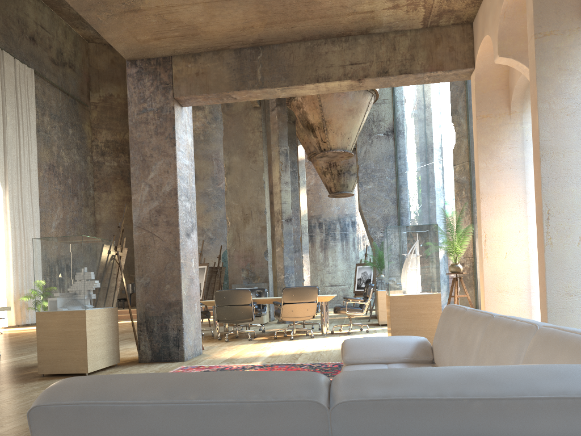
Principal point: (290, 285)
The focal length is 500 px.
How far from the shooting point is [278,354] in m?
6.55

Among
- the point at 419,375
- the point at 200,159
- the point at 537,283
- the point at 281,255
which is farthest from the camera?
the point at 537,283

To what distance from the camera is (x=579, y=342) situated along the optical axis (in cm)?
125

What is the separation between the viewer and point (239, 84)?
20.2 ft

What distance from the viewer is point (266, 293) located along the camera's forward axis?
10.4 meters

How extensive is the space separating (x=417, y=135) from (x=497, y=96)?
5410 centimetres

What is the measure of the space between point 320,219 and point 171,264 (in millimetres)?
13631

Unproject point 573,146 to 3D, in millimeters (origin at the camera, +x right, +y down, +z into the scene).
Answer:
(2210, -1081, 3889)

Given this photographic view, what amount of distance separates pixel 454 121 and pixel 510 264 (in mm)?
5355

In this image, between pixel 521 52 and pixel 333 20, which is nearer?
pixel 521 52

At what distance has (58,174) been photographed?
18487mm

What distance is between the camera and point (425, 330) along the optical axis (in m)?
5.87

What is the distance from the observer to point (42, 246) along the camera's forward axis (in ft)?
143

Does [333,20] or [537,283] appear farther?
[537,283]

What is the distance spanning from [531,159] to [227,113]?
18.3m

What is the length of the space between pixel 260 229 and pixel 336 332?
4.93 metres

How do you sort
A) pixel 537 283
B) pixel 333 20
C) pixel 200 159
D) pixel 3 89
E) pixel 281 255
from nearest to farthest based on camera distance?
pixel 333 20 < pixel 281 255 < pixel 3 89 < pixel 200 159 < pixel 537 283

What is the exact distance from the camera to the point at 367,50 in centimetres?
595

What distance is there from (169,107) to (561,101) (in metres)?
4.42

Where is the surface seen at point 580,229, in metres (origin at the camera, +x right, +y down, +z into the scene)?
(2.26, -0.44, 3.88)

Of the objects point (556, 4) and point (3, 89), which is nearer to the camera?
point (556, 4)

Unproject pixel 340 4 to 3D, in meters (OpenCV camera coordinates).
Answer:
(0.53, -2.98, 5.30)

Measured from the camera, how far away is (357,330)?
9.48 metres
